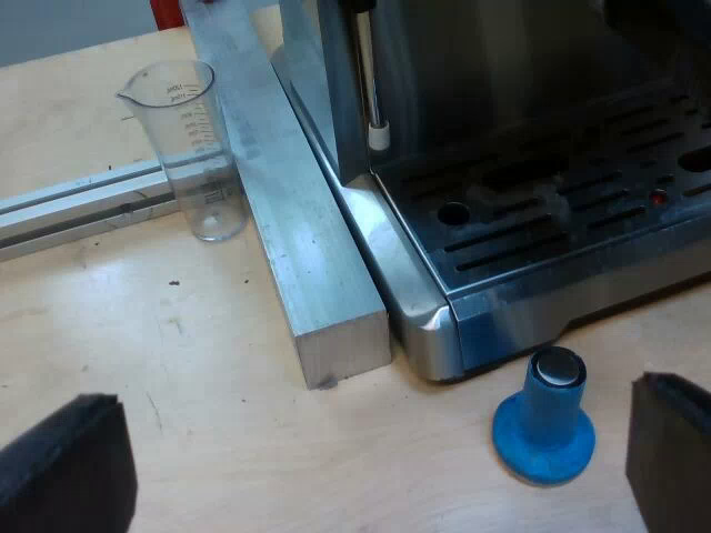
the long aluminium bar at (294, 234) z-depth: 0.396 meters
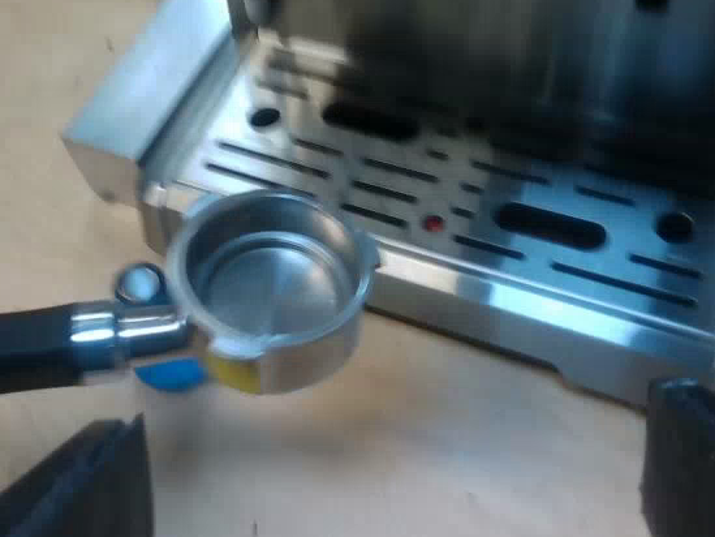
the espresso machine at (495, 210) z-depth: 0.396 meters
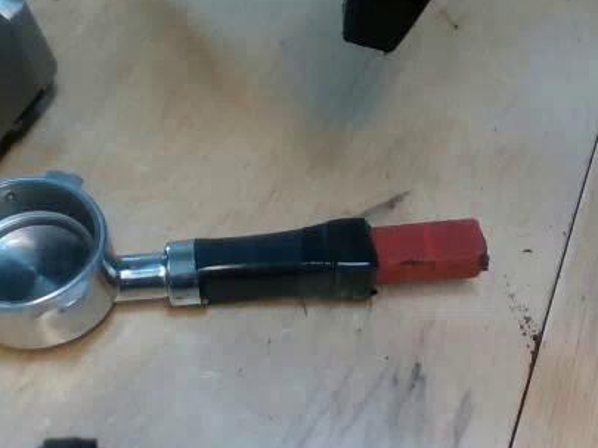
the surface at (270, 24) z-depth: 0.487 meters
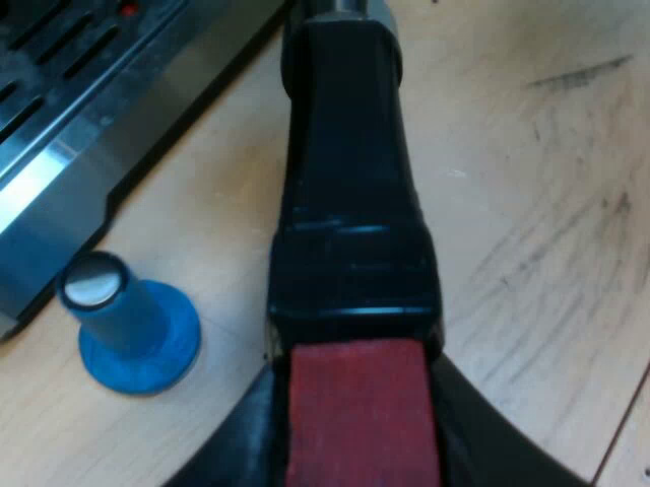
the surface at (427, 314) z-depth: 0.087 meters
